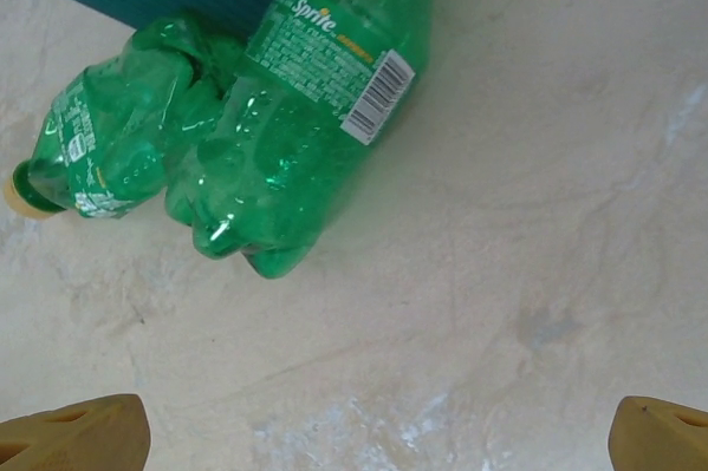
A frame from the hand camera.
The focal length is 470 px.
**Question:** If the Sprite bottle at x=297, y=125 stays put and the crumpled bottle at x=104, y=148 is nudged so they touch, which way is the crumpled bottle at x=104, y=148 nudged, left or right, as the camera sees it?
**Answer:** right

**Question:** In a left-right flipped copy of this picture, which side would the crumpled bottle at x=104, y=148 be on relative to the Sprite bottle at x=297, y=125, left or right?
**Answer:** right

